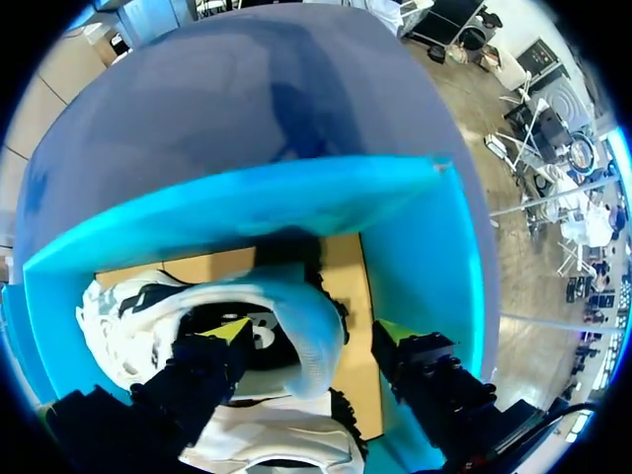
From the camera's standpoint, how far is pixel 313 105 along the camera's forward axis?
228mm

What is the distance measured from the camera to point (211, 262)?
0.622ft

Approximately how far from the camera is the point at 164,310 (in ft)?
0.30

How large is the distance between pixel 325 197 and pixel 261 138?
17.6 cm

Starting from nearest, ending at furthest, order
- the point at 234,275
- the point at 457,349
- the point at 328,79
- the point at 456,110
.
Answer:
the point at 457,349
the point at 234,275
the point at 328,79
the point at 456,110

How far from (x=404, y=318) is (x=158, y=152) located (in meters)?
0.33

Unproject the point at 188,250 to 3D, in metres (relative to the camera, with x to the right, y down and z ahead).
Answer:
(-0.103, 0.007, 0.148)

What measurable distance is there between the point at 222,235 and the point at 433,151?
0.28m

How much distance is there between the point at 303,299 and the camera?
0.341 ft

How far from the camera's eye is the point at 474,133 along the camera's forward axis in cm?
124.7

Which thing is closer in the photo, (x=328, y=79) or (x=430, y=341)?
(x=430, y=341)

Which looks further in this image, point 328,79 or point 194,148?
point 328,79

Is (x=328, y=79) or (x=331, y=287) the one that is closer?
(x=331, y=287)

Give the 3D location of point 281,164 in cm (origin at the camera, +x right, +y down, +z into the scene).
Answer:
(-1.1, -2.7, 6.8)

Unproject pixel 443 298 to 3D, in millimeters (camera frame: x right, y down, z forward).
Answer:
(67, 29, 90)

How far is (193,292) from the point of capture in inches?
4.04

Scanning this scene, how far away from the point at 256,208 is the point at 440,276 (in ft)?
0.31

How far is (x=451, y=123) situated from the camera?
0.839 ft

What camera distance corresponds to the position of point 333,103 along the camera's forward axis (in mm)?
231

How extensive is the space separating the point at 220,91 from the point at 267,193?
27.1cm

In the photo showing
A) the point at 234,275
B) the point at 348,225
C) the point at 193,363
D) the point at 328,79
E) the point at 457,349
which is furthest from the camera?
the point at 328,79

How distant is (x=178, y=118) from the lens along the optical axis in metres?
0.21

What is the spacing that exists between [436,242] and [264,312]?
0.406ft
